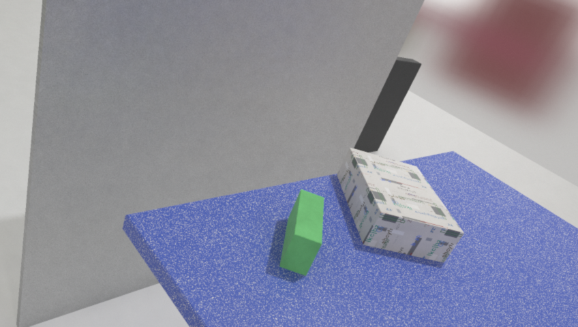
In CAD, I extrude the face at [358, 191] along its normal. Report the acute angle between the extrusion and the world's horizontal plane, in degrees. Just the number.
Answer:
0
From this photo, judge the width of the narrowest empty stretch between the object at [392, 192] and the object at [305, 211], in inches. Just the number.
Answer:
4
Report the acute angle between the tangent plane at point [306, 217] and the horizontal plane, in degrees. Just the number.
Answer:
0
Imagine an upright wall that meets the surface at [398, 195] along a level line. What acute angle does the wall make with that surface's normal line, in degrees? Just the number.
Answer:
0
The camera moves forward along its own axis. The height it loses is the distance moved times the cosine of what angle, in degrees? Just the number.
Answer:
64
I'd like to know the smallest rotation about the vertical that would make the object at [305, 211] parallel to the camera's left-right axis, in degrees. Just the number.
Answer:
84
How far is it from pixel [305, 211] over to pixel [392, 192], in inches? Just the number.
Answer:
9
